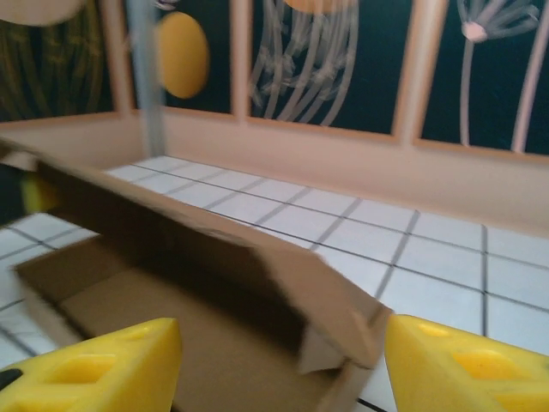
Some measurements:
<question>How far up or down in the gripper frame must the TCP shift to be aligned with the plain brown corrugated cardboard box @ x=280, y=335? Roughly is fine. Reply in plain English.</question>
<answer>Jog 15cm down.</answer>
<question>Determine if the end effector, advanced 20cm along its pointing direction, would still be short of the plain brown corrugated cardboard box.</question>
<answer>No.</answer>
